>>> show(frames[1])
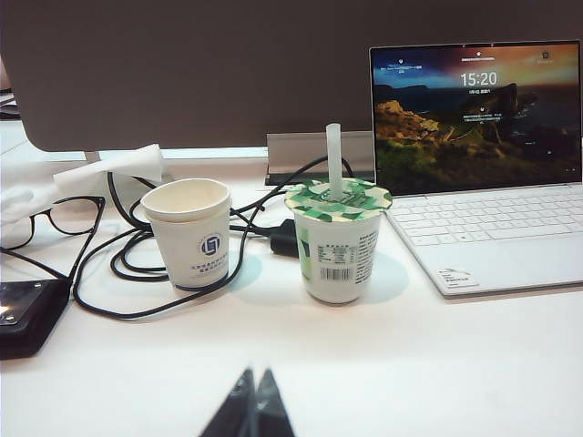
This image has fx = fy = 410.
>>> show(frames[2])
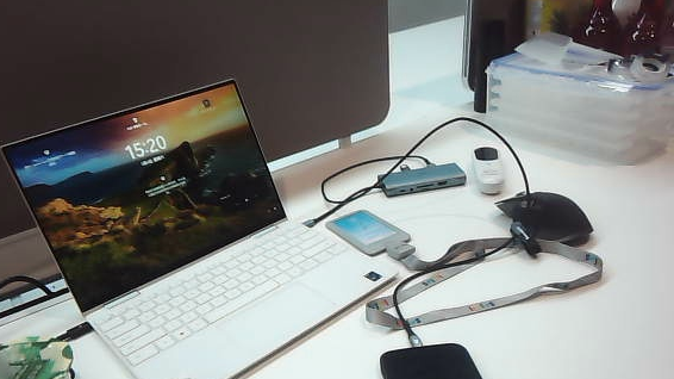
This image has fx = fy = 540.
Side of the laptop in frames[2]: left.
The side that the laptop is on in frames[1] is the right.
